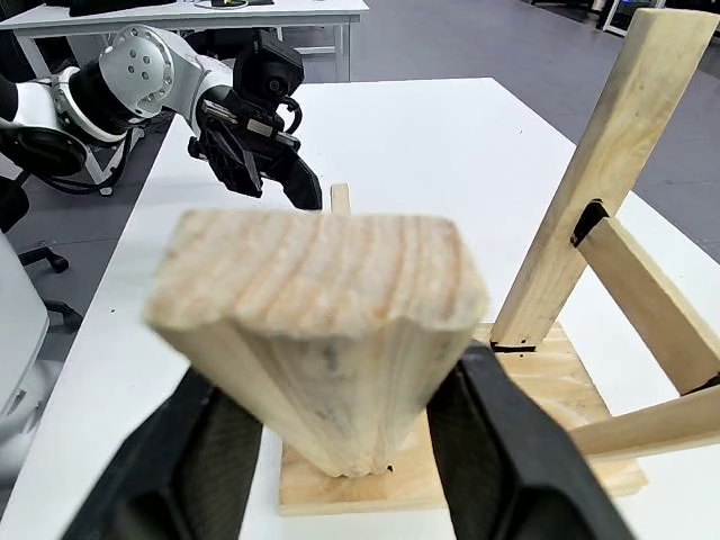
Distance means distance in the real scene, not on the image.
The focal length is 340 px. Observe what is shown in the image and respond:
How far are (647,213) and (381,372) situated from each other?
0.490 metres

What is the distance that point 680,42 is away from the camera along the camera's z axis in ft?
0.421

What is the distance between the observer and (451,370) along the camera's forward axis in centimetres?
7.1

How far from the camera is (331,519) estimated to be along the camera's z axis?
20.6 centimetres

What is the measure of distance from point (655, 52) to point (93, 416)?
0.393 meters

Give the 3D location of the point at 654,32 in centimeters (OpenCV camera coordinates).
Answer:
(11.4, -10.2, 12.6)

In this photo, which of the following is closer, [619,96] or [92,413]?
[619,96]

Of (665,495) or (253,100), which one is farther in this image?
(253,100)

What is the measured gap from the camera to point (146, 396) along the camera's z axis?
0.890 ft

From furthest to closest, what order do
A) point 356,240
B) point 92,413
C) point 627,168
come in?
point 92,413
point 627,168
point 356,240

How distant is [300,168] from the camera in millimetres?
300

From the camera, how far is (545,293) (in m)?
0.216

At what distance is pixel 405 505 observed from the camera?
19.9 centimetres

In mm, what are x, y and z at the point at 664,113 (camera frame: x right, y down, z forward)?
(134, -81, 146)

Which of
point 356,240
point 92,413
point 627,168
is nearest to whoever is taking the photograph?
point 356,240

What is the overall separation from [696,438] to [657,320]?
49 mm

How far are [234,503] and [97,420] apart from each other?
0.860 ft

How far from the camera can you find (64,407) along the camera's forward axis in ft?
0.892

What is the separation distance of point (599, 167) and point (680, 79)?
41 mm

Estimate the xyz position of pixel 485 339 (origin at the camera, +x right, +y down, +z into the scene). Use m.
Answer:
(0.101, 0.029, 0.260)

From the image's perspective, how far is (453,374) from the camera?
7.1 cm

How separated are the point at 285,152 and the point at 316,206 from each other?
0.186ft

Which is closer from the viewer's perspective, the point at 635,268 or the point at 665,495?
the point at 635,268
